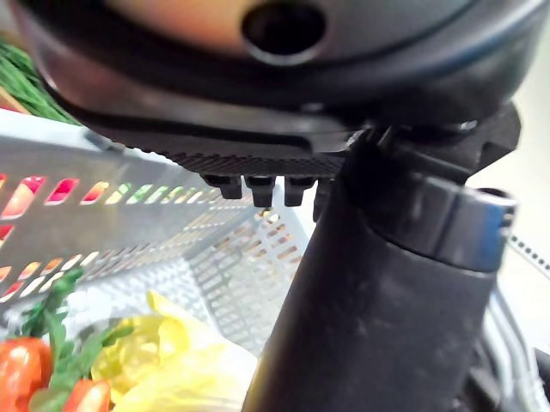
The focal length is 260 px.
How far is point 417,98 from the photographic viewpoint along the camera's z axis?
1.78 inches

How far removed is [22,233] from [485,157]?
211 mm

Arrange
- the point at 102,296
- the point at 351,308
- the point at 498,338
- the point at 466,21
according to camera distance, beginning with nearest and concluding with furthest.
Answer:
the point at 466,21 < the point at 351,308 < the point at 498,338 < the point at 102,296

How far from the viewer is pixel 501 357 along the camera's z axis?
4.52 inches

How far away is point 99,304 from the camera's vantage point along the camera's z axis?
0.244 m

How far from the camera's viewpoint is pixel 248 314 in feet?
1.051

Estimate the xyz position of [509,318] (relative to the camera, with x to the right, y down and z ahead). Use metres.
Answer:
(0.101, 0.045, 0.115)

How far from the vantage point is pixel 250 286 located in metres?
0.327

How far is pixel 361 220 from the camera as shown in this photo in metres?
0.061

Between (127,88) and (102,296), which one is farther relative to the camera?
(102,296)

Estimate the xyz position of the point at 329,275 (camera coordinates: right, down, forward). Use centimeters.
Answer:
(1.1, 1.4, 6.3)

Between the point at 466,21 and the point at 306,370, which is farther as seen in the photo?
the point at 306,370

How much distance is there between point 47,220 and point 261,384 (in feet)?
0.493

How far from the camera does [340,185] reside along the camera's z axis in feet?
0.224

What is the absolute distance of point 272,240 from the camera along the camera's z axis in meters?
0.315

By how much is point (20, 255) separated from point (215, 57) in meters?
0.186

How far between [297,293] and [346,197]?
0.095ft

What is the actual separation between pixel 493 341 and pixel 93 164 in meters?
0.208

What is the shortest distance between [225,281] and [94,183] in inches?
8.76

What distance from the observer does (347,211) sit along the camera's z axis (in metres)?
0.064

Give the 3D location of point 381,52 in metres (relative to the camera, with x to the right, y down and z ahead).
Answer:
(0.015, -0.027, 0.041)

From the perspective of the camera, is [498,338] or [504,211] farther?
[498,338]

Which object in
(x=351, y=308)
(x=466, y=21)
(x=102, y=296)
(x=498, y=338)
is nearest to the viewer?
(x=466, y=21)
